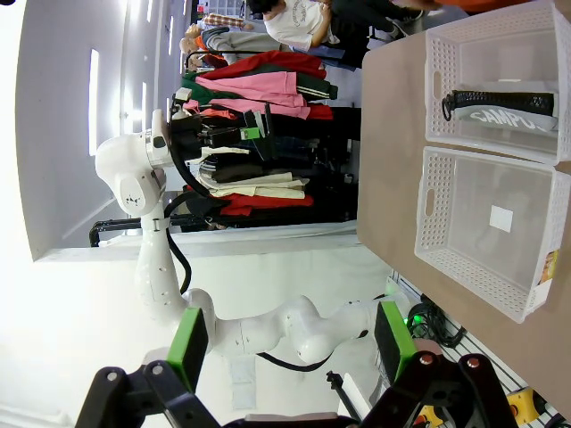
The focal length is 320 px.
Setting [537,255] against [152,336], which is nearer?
[537,255]

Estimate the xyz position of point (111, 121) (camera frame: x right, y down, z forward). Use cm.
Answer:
(-197.7, -108.5, 315.9)

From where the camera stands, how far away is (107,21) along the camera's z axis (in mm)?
2583

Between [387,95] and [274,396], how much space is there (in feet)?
7.599

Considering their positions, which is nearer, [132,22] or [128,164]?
[128,164]

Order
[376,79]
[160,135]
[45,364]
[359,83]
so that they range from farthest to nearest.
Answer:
[359,83] > [45,364] > [376,79] > [160,135]

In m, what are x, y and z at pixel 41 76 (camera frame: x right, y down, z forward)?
(-1.688, -0.976, 1.606)

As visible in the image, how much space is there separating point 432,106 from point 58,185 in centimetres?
253.1

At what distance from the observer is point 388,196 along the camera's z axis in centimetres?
83.2

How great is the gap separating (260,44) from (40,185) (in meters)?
1.891

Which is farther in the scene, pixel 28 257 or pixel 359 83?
pixel 359 83

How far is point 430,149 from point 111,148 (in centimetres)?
61.2

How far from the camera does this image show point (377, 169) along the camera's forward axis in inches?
34.53

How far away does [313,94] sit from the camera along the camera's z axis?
1.740 meters

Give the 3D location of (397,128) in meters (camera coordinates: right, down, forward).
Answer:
(0.277, -0.225, 0.762)

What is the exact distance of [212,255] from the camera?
75.34 inches

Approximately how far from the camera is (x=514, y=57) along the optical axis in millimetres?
373

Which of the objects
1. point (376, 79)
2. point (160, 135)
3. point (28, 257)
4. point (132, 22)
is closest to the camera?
point (160, 135)

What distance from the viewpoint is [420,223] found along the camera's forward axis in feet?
1.924

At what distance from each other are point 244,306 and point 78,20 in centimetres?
270.2

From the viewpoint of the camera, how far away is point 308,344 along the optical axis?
0.838m

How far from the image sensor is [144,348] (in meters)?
1.961

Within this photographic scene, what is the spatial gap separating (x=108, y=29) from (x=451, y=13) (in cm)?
319.0
